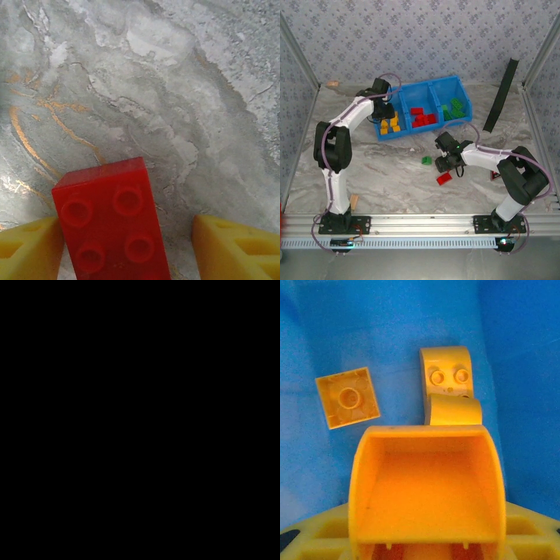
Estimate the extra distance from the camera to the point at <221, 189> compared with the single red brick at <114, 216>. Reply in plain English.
Taking the single red brick at <114, 216> as the reference, the point at <221, 189> is farther away by 2.2 centimetres.

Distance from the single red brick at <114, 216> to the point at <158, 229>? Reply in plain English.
Measured in 3D, the distance from the point at <158, 229> to the single red brick at <114, 216> is 1.5 centimetres.

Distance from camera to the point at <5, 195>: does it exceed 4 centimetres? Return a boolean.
true

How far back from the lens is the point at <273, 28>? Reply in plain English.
The distance between the lens and the point at <273, 28> is 8.7 centimetres.

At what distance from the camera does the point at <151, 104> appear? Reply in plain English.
From the lens, the point at <151, 104> is about 8.8 centimetres away.

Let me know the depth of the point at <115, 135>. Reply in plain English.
In this image, the depth of the point at <115, 135> is roughly 8.9 centimetres.

